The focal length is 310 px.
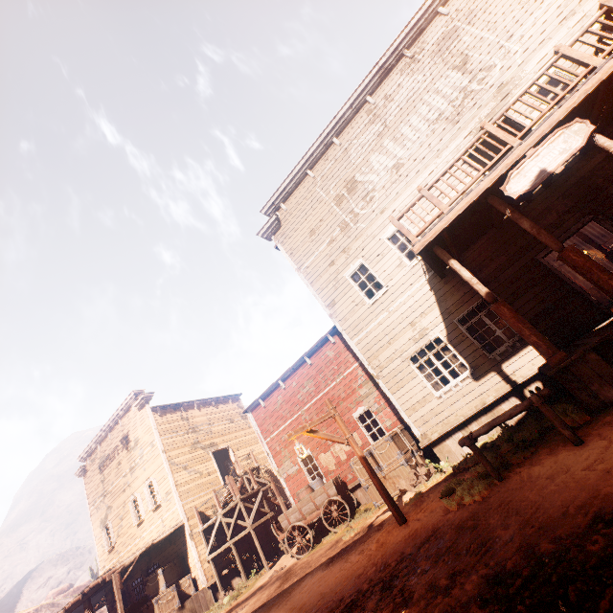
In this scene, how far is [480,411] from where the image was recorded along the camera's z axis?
9273mm

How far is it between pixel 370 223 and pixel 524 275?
5.42 metres

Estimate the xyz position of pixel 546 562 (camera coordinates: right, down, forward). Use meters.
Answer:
(2.35, 2.51, 3.00)

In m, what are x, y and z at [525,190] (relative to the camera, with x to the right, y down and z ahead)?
(4.62, -2.46, 6.47)

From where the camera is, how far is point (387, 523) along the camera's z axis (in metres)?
8.25

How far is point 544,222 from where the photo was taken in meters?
8.89

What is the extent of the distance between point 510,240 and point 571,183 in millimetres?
2065

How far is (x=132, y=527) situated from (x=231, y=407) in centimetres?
939

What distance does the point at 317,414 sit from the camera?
15.4 meters

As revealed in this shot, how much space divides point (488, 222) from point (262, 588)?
14932mm

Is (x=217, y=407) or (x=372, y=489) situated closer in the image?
(x=372, y=489)

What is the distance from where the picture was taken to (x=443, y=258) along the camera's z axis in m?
7.71

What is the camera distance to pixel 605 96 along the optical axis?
6.61 metres

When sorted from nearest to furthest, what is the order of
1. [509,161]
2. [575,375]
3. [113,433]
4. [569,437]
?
1. [569,437]
2. [575,375]
3. [509,161]
4. [113,433]

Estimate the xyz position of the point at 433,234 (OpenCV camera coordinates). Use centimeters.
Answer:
(306, -174, 738)

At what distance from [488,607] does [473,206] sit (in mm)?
7623

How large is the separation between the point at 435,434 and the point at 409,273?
5358 millimetres

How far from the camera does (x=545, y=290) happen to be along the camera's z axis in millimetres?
8695

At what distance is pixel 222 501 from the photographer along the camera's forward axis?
1845cm

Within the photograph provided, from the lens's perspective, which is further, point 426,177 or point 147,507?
point 147,507

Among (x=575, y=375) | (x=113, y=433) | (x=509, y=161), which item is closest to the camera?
(x=575, y=375)

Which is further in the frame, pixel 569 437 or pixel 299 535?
pixel 299 535

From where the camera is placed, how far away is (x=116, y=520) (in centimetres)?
2039
